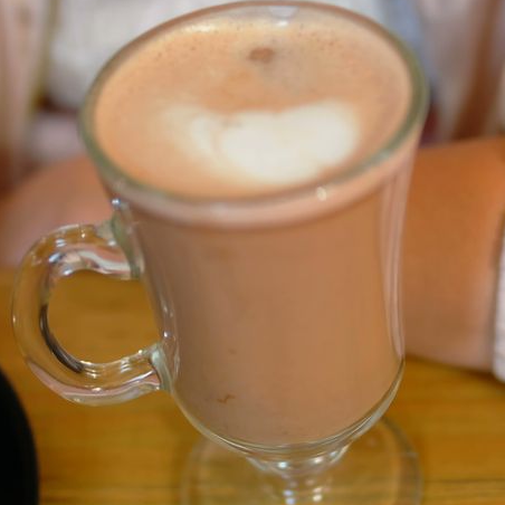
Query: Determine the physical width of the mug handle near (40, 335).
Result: About 3.2 cm.
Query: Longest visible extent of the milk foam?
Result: About 4.2 cm.
